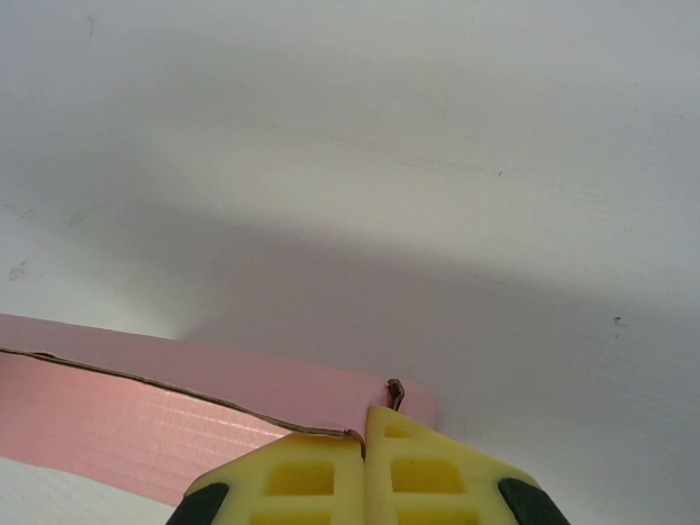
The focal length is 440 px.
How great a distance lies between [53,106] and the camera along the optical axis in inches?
14.76

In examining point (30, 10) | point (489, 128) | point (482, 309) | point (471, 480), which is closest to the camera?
point (471, 480)

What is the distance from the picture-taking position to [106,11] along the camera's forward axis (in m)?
0.415

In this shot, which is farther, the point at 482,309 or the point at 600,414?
the point at 482,309

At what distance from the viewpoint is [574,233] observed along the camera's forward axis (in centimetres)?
21.6

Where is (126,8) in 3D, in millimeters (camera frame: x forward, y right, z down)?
(409, -210, -238)

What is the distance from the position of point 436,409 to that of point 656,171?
0.533 ft

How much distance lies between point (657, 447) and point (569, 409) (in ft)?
0.111

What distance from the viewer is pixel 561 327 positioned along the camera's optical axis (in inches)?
7.88

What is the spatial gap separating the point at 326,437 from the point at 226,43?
351mm

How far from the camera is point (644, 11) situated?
25.7 cm

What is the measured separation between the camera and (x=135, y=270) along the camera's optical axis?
27.8cm

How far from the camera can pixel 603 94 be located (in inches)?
9.55

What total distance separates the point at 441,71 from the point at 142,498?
0.296 m

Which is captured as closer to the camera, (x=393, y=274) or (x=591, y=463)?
(x=591, y=463)

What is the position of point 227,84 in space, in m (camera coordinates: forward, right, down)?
(0.327, -0.092, -0.133)

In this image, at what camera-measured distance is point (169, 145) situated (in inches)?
12.47

